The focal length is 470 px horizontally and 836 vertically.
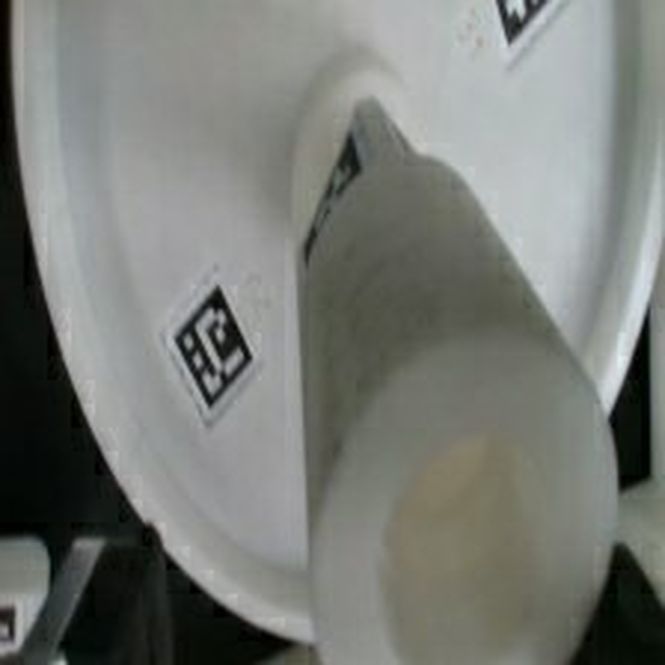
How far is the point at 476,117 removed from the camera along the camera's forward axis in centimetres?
15.8

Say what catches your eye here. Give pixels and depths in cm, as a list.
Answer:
- post (446,387): 6.4 cm
- disc (149,179): 15.5 cm

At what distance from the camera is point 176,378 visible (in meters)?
0.17

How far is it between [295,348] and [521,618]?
0.349 feet

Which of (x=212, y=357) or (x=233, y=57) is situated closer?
(x=233, y=57)

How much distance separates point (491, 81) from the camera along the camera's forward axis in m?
0.15

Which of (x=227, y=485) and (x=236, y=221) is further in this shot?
(x=227, y=485)

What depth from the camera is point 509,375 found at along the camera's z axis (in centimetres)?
6.5

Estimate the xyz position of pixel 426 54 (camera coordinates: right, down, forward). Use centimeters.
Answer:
(2.9, -5.0, 15.2)

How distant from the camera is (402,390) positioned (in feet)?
0.21

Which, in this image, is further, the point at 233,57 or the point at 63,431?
the point at 63,431

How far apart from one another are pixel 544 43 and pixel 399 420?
0.401ft

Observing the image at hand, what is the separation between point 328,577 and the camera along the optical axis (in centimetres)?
7.0

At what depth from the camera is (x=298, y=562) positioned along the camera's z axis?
0.19 metres

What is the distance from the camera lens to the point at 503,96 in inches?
6.17

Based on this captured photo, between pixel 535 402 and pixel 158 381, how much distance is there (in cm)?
14.0

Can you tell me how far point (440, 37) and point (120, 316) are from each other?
0.395 ft

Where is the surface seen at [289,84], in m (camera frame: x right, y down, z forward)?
(-0.015, -0.044, 0.152)
